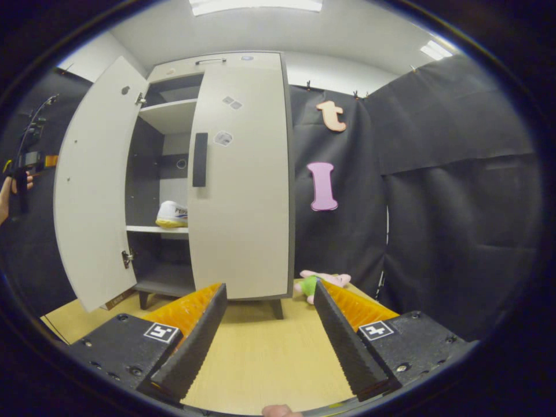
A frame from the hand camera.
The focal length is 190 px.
- Say the depth of the white shoe at (x=172, y=214). Report lengths in centimetres. Just the number.
= 43.4
- Depth reading at point (x=350, y=215) in centimetres? Just the number.
= 105.2
- How far away from the viewer does point (x=368, y=121) sit in centimetres? Just the number.
= 108.6
- Not the pixel distance, the real one: how far is the white shoe at (x=172, y=214) from point (x=350, y=215) in centimetres? Just the number.
= 94.3
- What's the 3D distance point (x=214, y=155) to point (x=361, y=128) in centimetres? Just the number.
= 111.0
